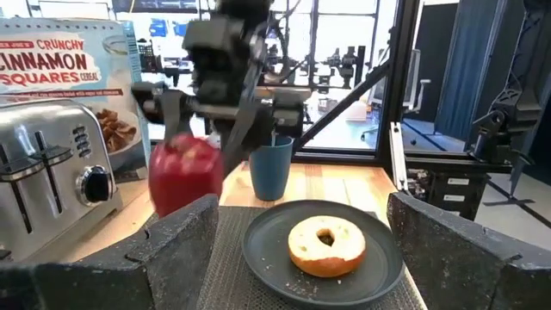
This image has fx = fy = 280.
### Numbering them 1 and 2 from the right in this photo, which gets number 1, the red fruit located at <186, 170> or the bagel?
the bagel

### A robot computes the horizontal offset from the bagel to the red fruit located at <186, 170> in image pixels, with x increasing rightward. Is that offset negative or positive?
negative

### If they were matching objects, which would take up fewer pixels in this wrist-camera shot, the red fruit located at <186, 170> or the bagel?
the bagel

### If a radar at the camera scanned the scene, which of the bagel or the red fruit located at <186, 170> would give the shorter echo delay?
the red fruit

